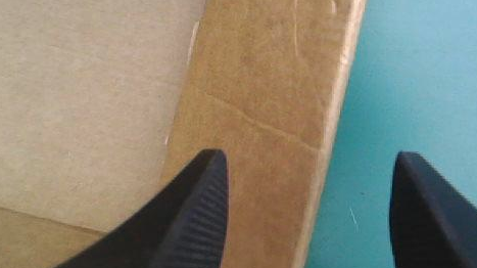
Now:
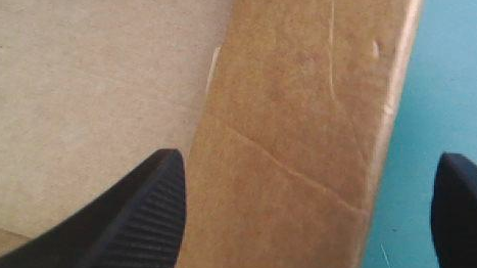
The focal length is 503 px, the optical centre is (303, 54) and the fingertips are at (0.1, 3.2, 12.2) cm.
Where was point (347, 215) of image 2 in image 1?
[308, 155]
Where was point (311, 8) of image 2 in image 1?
out of view
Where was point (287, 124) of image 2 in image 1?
[258, 84]
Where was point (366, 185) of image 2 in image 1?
[324, 127]
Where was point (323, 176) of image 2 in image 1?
[288, 125]
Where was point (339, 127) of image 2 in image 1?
[302, 81]
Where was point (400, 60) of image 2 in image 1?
[355, 15]
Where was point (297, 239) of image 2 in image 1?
[266, 182]
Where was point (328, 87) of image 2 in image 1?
[293, 46]
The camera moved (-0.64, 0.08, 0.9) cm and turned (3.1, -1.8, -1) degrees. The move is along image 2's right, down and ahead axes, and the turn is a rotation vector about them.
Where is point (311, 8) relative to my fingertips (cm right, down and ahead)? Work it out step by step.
Same point in image 1: out of view, so can't triangulate
Estimated depth ≈ 17.2 cm
Right of the camera = (x - centre x) × depth / focal length = (311 - 303) × 17.2 / 503 = 0.3 cm
Down from the camera = (y - centre y) × depth / focal length = (8 - 54) × 17.2 / 503 = -1.6 cm
From the fingertips = (right, down, depth) - fingertips = (0.3, -1.6, 17.2) - (0.1, 3.2, 12.2) = (0.2, -4.8, 5.0) cm
Between the fingers? no
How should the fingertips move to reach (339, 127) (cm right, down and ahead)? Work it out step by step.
Same point in image 1: (302, 81)
Lens distortion: small
Corrected for the turn = (302, 81) rotated by (-3.1, 1.8, 1) degrees = (317, 109)
Disparity in x = 317 - 339 = -22 px
Pixels from centre = 317 - 303 = 14 px
Depth = (focal length × move right - pixels from centre × move ahead) / disparity = (503 × (-0.64) - 14 × 0.9) / (-22) = (-321.92 - 12.6) / (-22) = -334.52 / (-22) = 15.2 cm
Right of the camera = (x - centre x) × depth / focal length = (339 - 303) × 15.2 / 503 = 1.1 cm
Down from the camera = (y - centre y) × depth / focal length = (127 - 54) × 15.2 / 503 = 2.2 cm
From the fingertips = (right, down, depth) - fingertips = (1.1, 2.2, 15.2) - (0.1, 3.2, 12.2) = (1.0, -1.0, 3.0) cm
Between the fingers? no
